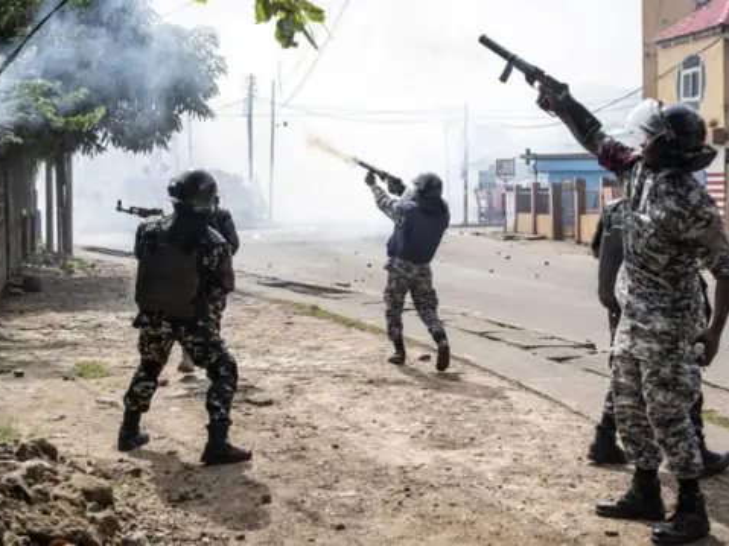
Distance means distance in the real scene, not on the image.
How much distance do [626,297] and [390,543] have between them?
56.0 inches

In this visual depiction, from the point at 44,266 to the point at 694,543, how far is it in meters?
15.4

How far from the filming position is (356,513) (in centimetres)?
439

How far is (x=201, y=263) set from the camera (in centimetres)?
528

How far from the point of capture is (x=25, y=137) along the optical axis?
13.2m

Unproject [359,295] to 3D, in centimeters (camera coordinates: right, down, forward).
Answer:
(-7, 33, 1431)

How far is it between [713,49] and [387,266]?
21.4 m

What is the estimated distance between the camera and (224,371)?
17.3ft

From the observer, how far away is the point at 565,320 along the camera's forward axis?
464 inches

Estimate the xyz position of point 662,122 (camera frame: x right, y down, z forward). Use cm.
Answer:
(121, -61, 393)

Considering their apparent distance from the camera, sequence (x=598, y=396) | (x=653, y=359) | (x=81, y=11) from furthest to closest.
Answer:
(x=81, y=11) → (x=598, y=396) → (x=653, y=359)

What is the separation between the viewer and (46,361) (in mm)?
8452

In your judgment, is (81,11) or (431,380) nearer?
(431,380)

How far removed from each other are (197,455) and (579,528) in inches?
86.5

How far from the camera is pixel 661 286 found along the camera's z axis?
13.0 feet

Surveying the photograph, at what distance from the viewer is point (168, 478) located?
16.2ft

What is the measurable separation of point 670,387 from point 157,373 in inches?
114

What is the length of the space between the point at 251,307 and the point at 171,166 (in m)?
54.8

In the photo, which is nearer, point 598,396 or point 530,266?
point 598,396

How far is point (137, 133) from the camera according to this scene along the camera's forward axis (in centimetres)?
1612

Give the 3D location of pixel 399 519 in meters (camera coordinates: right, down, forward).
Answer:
(0.15, 1.08, 4.29)

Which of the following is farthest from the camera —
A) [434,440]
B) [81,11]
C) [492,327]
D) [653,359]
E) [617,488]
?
[81,11]
